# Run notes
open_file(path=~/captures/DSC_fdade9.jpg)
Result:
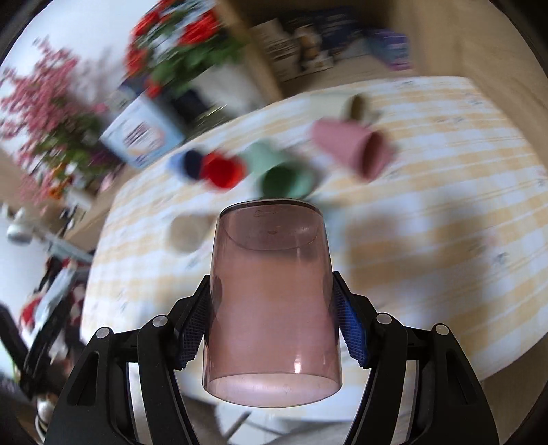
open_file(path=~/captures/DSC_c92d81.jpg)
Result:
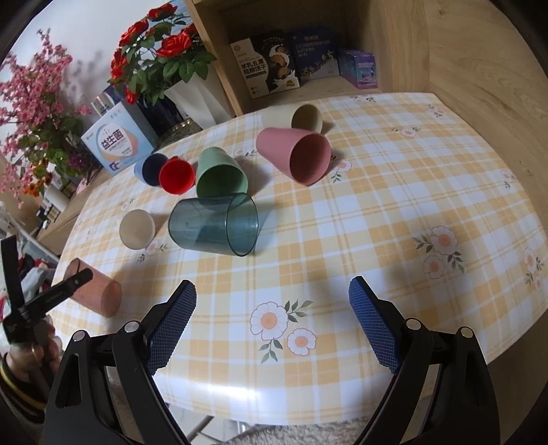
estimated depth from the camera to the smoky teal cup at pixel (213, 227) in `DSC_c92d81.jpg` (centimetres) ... 20.7
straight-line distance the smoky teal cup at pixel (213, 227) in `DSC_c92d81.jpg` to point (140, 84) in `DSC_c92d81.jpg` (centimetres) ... 41.9
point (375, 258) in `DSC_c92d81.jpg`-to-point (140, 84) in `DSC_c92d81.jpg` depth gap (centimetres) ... 12.8
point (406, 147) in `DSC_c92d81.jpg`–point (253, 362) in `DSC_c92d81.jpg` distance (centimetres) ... 37.2
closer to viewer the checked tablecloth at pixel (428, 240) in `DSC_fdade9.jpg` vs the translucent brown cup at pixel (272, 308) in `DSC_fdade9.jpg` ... translucent brown cup
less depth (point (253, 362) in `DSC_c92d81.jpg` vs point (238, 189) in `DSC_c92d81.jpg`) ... point (253, 362) in `DSC_c92d81.jpg`
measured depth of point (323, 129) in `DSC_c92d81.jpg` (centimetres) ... 36.2
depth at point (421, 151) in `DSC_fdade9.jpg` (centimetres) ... 24.2
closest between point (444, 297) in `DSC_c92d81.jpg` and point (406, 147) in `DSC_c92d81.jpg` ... point (444, 297) in `DSC_c92d81.jpg`
